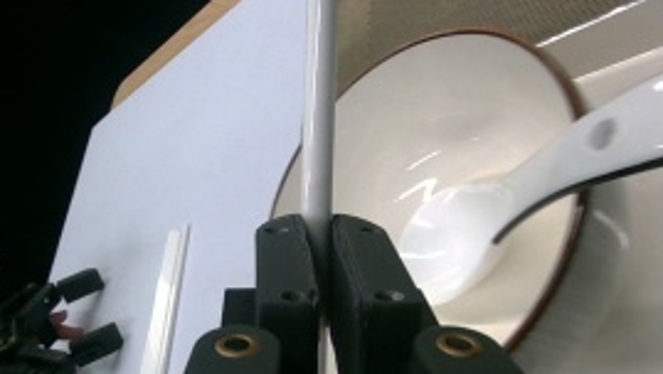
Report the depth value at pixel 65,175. 1.27m.
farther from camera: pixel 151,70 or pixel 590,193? Pixel 151,70.
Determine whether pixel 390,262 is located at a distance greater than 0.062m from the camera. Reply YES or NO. YES.
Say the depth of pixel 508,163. 0.19m.
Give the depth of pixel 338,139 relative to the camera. 0.20m.
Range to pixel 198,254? 0.38m.
